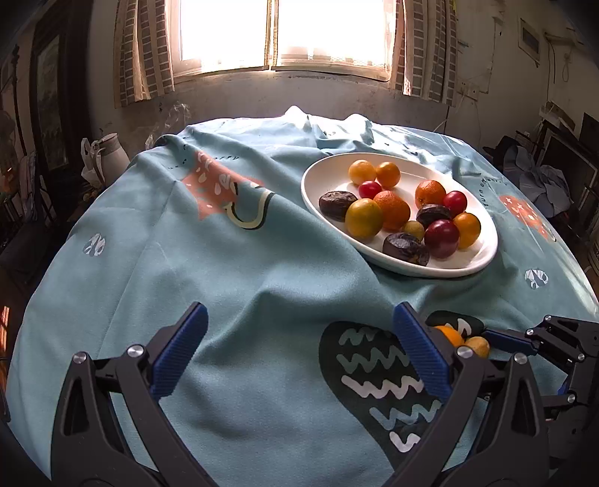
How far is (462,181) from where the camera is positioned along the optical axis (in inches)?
13.79

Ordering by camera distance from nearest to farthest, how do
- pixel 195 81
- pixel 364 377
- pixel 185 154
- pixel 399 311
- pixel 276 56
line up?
1. pixel 399 311
2. pixel 364 377
3. pixel 185 154
4. pixel 276 56
5. pixel 195 81

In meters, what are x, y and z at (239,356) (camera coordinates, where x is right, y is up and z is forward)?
(-0.042, -0.083, 0.141)

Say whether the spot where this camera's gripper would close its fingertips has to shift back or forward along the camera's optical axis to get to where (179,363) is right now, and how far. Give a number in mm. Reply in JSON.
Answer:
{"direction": "back", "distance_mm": 55}

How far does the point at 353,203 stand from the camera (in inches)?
8.40

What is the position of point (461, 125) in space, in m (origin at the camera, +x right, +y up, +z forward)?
(0.878, 0.605, 0.904)

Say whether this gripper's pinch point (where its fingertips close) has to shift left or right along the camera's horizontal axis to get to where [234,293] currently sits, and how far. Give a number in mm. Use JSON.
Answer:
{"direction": "left", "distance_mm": 52}

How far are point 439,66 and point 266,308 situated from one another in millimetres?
1098

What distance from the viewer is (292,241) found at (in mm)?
198

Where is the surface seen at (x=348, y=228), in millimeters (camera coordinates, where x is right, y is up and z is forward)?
(46, 8, 215)

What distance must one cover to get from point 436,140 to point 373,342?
1.977ft

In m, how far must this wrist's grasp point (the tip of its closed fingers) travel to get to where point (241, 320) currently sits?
0.050

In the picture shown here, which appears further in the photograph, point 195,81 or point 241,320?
point 195,81

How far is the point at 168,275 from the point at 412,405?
223mm

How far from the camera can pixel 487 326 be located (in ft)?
0.453

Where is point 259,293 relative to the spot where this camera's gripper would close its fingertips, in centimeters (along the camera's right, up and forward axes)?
(-2.8, -0.5, 2.7)

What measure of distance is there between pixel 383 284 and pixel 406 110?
1.113 m

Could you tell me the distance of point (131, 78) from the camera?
22.77 inches

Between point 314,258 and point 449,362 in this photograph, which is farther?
point 314,258

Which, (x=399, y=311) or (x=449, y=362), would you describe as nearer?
(x=449, y=362)

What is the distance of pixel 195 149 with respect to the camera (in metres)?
0.300

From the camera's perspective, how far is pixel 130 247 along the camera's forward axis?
19.4 centimetres

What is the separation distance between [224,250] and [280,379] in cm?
12.6

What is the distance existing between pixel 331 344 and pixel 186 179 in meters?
0.277

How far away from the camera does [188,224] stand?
22.2 cm

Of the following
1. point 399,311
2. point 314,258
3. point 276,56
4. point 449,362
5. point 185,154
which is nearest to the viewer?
point 449,362

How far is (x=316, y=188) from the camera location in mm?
274
